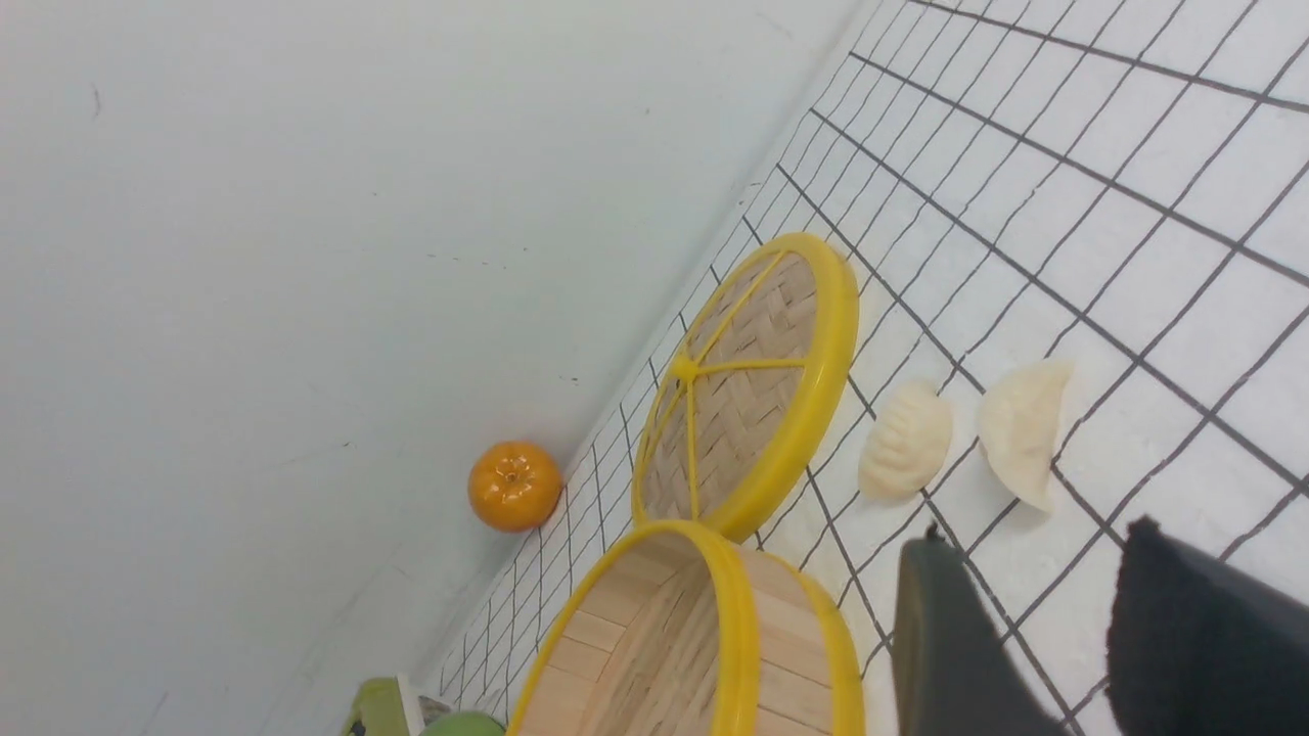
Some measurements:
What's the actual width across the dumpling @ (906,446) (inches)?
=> Maybe 1.3 in.
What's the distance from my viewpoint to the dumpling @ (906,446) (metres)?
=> The camera is 0.393 m from the dumpling @ (906,446).
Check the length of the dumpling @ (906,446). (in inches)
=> It's 2.1 in long.
